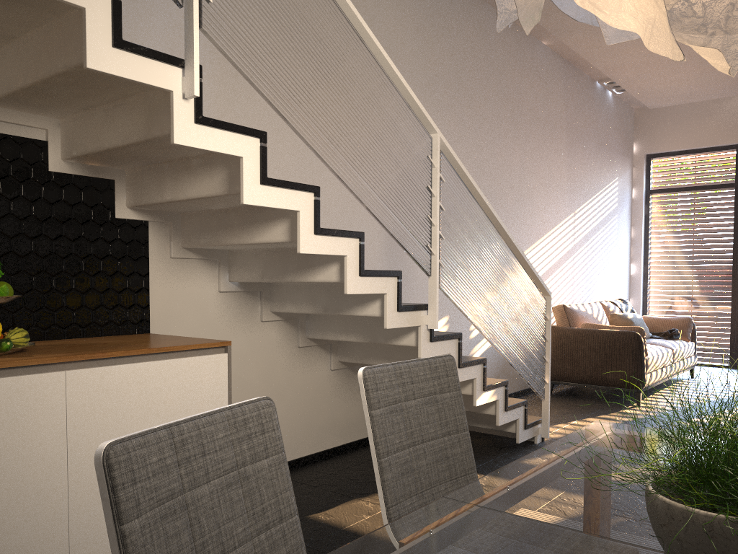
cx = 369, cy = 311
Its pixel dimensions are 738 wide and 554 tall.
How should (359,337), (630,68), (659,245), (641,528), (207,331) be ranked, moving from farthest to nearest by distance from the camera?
(659,245) > (630,68) > (359,337) > (207,331) > (641,528)

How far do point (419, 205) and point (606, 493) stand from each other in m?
2.07

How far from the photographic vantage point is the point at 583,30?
5.82m

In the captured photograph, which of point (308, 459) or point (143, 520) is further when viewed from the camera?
point (308, 459)

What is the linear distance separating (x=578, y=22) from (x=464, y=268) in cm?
342

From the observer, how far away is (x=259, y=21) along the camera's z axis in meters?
2.30

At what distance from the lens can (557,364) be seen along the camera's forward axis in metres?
6.24

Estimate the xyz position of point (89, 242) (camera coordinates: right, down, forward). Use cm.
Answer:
(-122, -31, 279)

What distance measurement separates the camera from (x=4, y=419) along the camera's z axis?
1984 millimetres

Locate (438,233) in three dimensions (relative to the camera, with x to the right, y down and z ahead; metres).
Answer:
(0.35, -0.40, 3.26)

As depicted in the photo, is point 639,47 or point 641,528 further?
point 639,47

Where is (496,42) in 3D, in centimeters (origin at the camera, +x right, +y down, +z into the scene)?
(114, -240, 570)

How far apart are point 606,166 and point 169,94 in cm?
703

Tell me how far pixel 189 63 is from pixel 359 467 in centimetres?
258

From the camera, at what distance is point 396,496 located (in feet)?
5.35

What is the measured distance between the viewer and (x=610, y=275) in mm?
8327

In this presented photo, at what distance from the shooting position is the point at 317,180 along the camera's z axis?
3.94 m

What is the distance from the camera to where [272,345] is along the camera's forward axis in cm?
369

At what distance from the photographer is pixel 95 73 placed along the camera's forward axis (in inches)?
81.5

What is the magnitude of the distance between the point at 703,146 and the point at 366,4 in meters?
6.06

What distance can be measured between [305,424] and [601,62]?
5128 mm

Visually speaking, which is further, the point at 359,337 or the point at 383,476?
the point at 359,337

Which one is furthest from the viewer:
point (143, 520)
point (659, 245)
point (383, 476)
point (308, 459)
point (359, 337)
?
point (659, 245)
